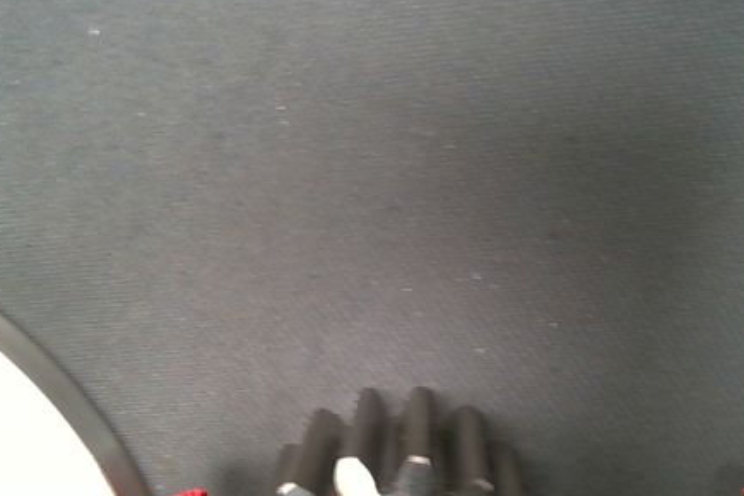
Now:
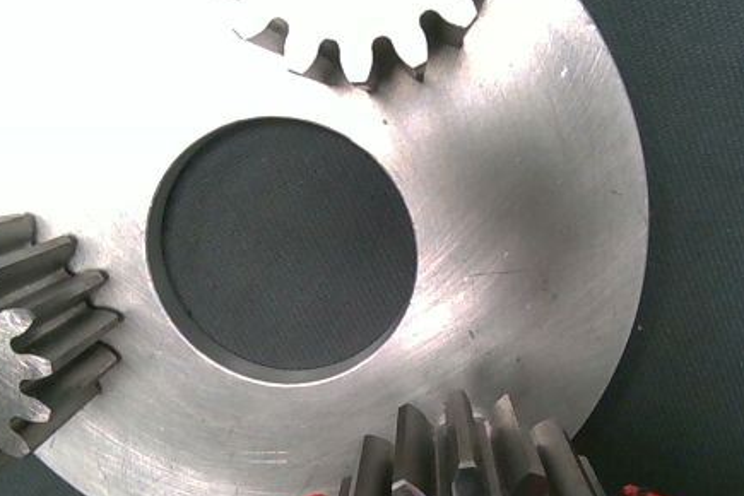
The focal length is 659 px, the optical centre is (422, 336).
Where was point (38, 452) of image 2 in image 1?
out of view
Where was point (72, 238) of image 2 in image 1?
out of view
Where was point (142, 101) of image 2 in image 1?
out of view
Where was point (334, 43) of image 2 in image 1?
out of view
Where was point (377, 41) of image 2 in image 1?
out of view
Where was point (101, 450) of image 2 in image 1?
out of view
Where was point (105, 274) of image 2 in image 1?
out of view
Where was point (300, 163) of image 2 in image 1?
out of view
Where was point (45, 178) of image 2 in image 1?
out of view
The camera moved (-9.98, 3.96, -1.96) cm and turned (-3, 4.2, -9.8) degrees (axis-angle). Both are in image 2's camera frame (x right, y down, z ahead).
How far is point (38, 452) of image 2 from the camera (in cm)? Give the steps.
Match in image 1: out of view, so can't triangulate
Depth: about 13.3 cm
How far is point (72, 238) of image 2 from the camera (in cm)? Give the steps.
Match in image 1: out of view, so can't triangulate
Depth: about 11.7 cm
